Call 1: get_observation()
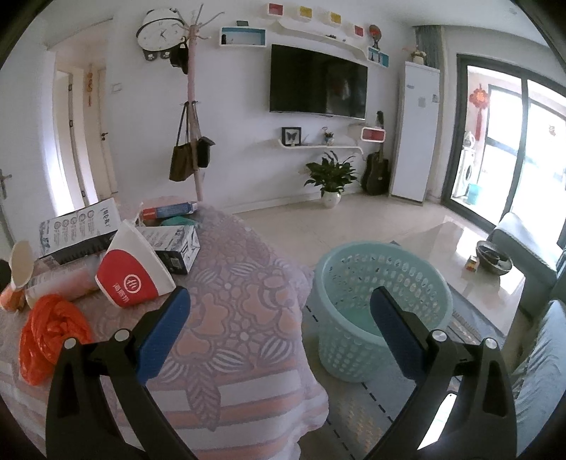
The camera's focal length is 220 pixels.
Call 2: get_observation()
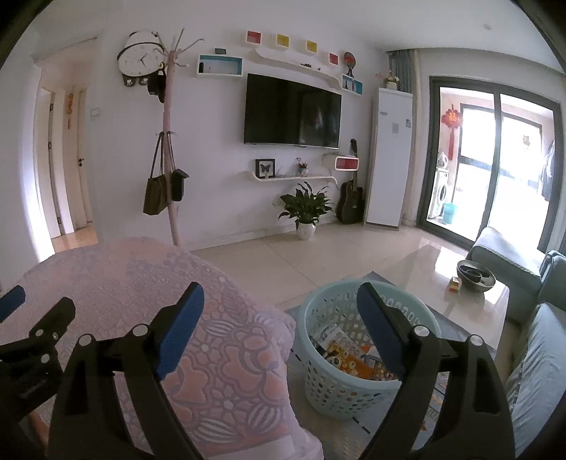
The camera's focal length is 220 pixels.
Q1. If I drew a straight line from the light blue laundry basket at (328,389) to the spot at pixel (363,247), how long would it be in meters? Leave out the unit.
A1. 1.90

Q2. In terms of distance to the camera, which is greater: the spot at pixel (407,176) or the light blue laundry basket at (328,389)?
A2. spot at pixel (407,176)

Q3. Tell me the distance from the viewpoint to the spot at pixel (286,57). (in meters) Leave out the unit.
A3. 1.53

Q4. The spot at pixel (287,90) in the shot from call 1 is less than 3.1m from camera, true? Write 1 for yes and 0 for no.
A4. 1

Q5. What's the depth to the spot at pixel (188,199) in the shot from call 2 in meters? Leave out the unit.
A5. 1.64

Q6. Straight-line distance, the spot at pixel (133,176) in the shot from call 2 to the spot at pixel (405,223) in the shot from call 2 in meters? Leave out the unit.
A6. 3.12

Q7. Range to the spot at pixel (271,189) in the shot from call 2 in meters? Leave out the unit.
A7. 2.01

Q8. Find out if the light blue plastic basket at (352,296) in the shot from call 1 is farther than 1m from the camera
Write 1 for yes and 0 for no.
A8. 0

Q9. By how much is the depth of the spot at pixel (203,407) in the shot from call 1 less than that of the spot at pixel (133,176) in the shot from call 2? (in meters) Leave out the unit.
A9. 1.21

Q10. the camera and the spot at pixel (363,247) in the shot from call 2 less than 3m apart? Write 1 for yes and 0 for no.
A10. 1

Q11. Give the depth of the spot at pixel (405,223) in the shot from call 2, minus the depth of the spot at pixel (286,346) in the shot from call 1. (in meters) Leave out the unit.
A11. 2.50

